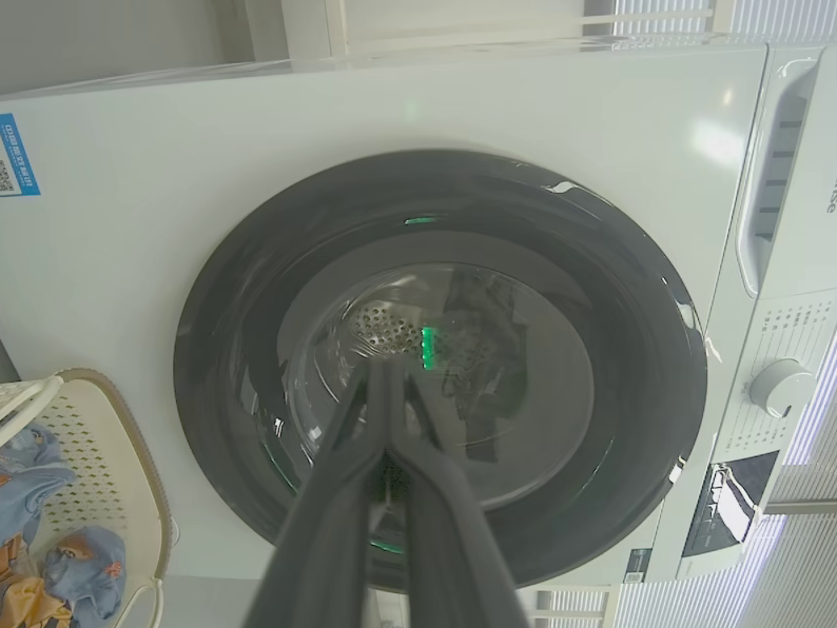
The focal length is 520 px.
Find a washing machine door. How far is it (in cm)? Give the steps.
Pixel: (232, 331)
Edge pixels: (180, 315), (701, 401)
Apparent size = √((701 - 180)² + (401 - 315)²) = 528 px
Actual size ≈ 45.7 cm
Distance = focal length · actual size / apparent size = 520 · 45.7 / 528 = 45.0 cm
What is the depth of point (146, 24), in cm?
84.7
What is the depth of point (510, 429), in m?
0.55
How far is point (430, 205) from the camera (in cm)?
40.2
